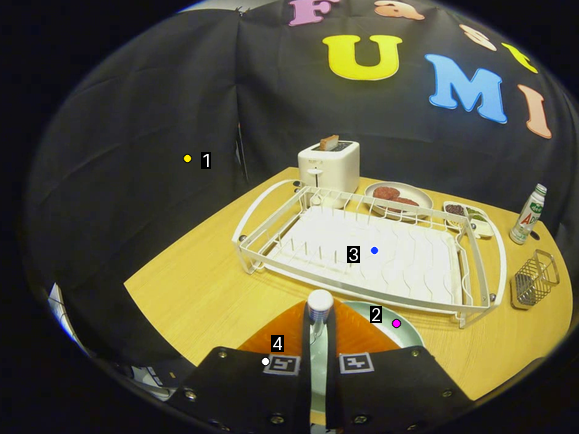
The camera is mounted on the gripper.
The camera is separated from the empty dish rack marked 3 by thirty-four centimetres.
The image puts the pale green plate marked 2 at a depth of nineteen centimetres.
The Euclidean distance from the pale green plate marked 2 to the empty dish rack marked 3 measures seventeen centimetres.
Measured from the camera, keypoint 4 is six centimetres away.
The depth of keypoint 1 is seventy-six centimetres.
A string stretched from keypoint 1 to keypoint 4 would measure ninety centimetres.
